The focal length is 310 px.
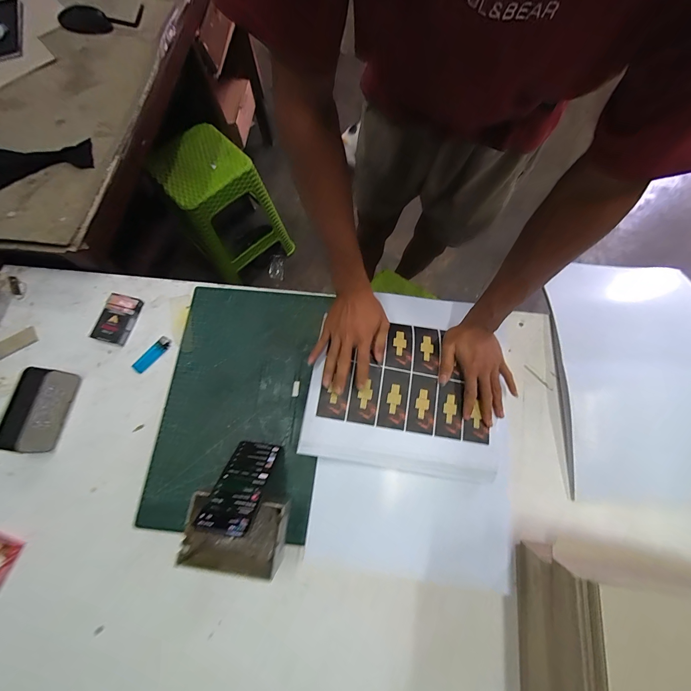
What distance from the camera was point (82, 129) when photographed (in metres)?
0.686

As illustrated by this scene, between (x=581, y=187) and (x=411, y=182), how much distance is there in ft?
1.126

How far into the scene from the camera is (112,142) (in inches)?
26.27

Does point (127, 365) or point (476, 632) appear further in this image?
point (127, 365)

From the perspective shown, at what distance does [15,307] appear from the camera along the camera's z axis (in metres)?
0.671

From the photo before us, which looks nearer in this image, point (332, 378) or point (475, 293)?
point (332, 378)

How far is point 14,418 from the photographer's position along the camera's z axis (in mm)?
511

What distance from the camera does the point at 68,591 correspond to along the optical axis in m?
0.501

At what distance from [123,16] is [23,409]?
96.0 cm

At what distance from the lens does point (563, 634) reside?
14.80 inches

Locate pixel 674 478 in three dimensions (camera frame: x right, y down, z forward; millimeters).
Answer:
(606, 245, 566)

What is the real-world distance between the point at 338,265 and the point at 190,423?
0.395m

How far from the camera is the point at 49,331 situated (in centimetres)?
63.6

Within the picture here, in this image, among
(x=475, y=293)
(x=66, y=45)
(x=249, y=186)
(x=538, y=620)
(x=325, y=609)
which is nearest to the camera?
(x=538, y=620)

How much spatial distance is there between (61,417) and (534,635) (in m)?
0.858

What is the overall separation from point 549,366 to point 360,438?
1.303 ft

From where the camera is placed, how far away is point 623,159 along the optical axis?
285 mm

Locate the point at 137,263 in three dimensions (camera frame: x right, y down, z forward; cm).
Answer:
(-85.6, -33.5, 126.3)

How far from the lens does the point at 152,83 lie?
73.0 centimetres

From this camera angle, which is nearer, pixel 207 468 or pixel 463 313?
pixel 207 468

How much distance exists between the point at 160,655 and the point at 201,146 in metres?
1.318

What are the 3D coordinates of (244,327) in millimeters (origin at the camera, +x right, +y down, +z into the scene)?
(-200, -35, 610)

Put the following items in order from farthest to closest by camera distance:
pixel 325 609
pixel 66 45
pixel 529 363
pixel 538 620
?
pixel 66 45, pixel 529 363, pixel 325 609, pixel 538 620
